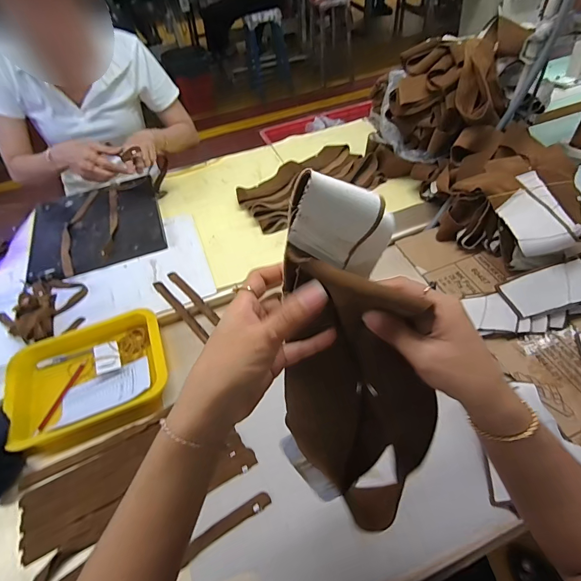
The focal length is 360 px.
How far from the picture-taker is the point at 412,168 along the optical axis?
0.869 meters

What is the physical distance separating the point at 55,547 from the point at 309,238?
55.5 cm

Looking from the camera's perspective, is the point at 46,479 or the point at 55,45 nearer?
the point at 46,479

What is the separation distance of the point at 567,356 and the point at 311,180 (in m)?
0.576

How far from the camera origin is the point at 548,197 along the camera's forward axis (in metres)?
0.626

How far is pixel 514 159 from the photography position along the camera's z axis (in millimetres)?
703

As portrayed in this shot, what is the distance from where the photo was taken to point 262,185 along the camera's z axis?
0.965 meters

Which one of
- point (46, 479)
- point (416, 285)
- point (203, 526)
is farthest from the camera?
point (46, 479)

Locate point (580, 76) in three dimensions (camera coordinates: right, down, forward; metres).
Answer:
(0.877, -0.642, 1.077)

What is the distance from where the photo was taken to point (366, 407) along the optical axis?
1.054 ft

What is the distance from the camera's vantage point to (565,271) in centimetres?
61.1

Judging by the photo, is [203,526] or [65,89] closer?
[203,526]

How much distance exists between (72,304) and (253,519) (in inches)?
22.25

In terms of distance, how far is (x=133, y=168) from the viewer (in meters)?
0.845

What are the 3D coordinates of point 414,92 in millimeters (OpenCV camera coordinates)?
(271, -427, 790)

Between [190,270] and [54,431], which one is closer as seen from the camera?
[54,431]

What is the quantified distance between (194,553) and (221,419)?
0.331 metres

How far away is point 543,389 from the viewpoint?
1.771 ft

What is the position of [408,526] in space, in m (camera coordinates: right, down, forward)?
(0.164, 0.327, 0.476)

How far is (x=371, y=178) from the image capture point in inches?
36.45

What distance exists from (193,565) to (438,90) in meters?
0.940

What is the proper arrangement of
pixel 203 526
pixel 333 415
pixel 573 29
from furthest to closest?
pixel 573 29, pixel 203 526, pixel 333 415

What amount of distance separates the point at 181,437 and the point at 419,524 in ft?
1.358
